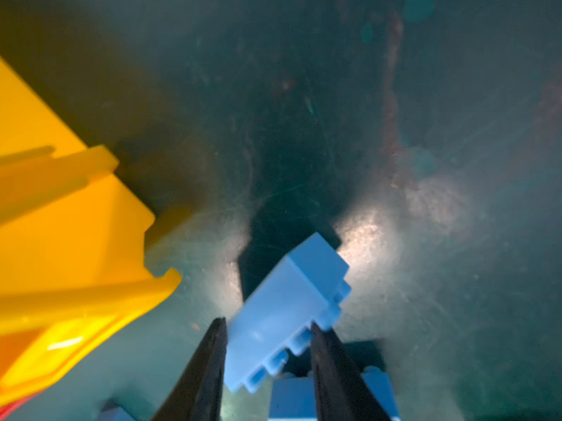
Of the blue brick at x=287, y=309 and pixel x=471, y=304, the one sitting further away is pixel x=471, y=304.
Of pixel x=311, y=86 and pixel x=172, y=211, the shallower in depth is pixel x=311, y=86.
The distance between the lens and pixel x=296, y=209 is 10 cm.
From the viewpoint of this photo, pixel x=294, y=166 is 10 cm away.
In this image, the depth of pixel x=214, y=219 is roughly 11 cm.
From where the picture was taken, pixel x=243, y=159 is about 10 cm away.
